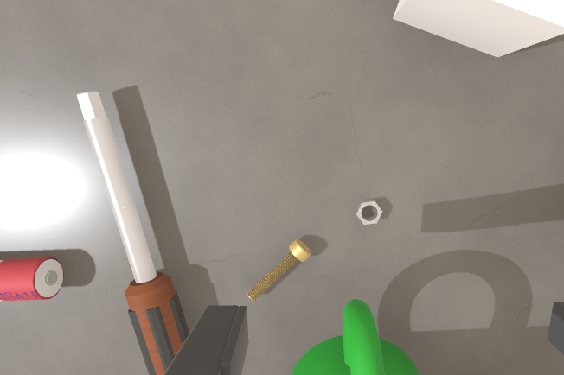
L/R offset to the bolt from the tips? A rough figure will do. -> 3 centimetres to the left
Is 4.6 centimetres more than the distance from the fingertips to the spot at pixel <413, 139>? Reply YES or NO. -> NO
Determine the axial distance between the fingertips and the screwdriver. A rough figure will do. -> 5 centimetres
Looking at the image, is the screwdriver situated on the gripper's left or right? -> left
Looking at the fingertips, which is closer: the spot at pixel <60, 79> or the nut? -> the nut
sideways move needed to align with the spot at pixel <96, 348>? A rough figure will do. -> 13 centimetres to the left
How far in front of the tool tip does the bolt sit along the gripper's axis, ignoring sideways offset? A rough figure will do. -> 6 centimetres
